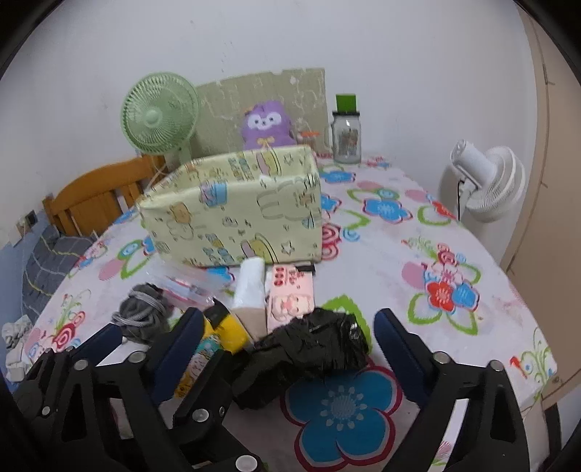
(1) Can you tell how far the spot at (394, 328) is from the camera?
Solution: 8.2 centimetres
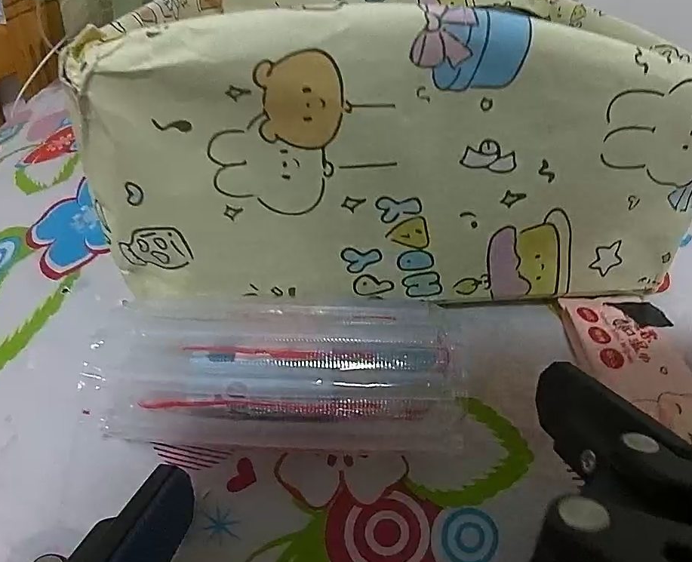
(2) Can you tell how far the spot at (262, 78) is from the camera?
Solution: 9.4 centimetres
